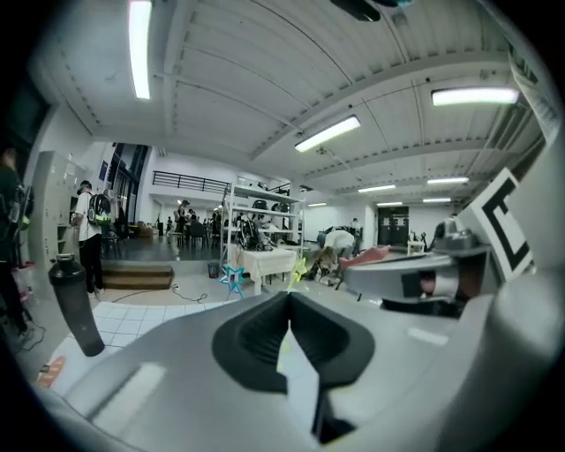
Input: Need the closer of the surface at (370, 168) and the surface at (322, 276) to the camera.
Output: the surface at (322, 276)
Input: Which sits in front relative to the camera, the surface at (273, 253) or the surface at (381, 289)?
Output: the surface at (381, 289)
Input: How far off is the surface at (252, 166) from whoever took this picture?
Output: roughly 3.32 m
